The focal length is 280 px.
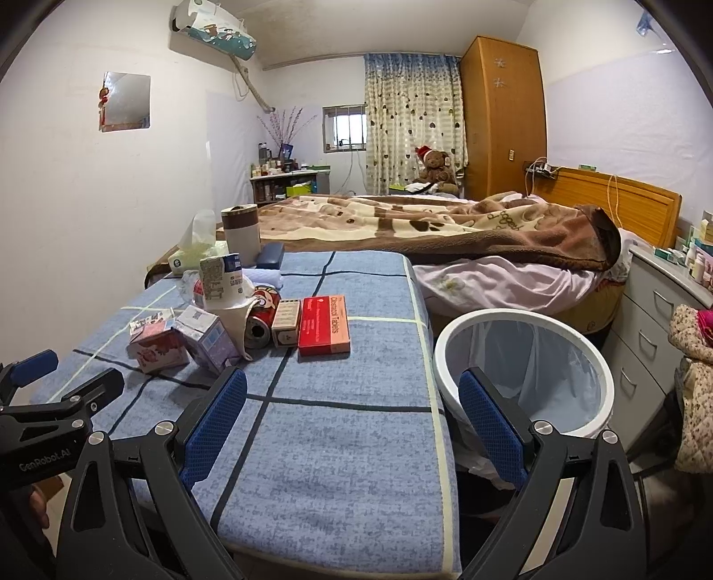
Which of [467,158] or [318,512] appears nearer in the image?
[318,512]

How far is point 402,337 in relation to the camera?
0.325 meters

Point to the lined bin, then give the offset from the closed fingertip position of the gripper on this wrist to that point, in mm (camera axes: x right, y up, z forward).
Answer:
[526,370], offset (275, -81, 225)

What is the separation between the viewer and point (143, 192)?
3.950ft

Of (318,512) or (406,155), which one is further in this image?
(406,155)

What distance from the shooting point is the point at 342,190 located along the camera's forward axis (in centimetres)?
276.0

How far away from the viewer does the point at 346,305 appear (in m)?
0.402

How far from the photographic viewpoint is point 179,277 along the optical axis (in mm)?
553

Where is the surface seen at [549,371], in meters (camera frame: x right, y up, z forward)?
(0.295, -0.112, 0.317)

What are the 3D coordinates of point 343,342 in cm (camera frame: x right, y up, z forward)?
(-0.7, -5.1, 30.2)

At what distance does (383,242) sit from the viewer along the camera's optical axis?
2.702 feet

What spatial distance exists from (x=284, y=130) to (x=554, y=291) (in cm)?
289.1

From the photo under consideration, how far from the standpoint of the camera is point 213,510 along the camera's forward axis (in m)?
0.134

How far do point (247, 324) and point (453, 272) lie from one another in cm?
54.8

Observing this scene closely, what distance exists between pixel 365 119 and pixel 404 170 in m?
0.686

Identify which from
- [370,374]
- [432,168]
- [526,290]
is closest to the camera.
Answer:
[370,374]

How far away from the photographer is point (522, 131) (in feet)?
5.050

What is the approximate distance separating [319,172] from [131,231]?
181.2cm
